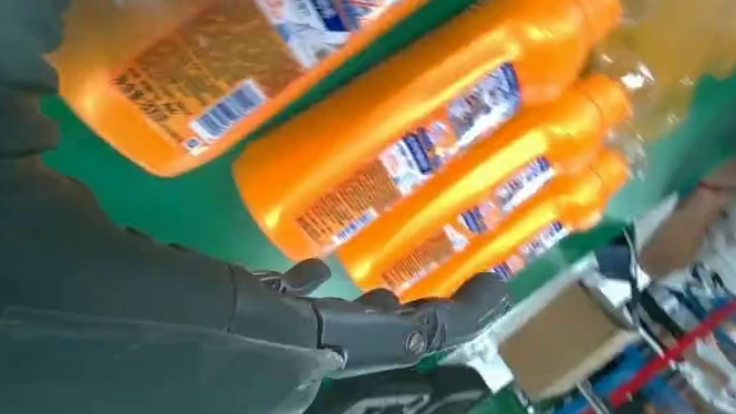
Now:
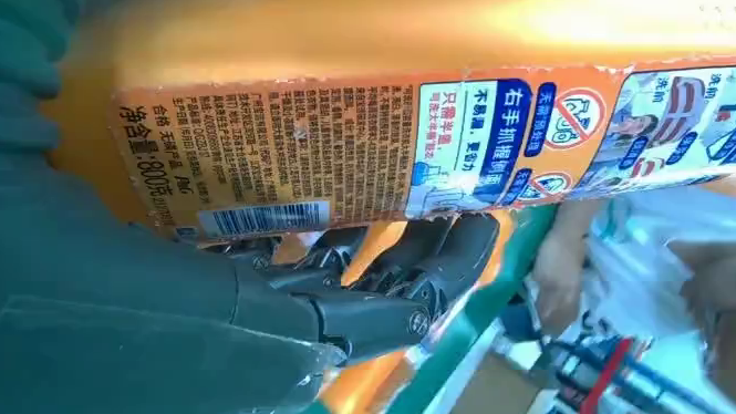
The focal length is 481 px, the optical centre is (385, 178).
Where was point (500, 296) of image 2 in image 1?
[599, 235]
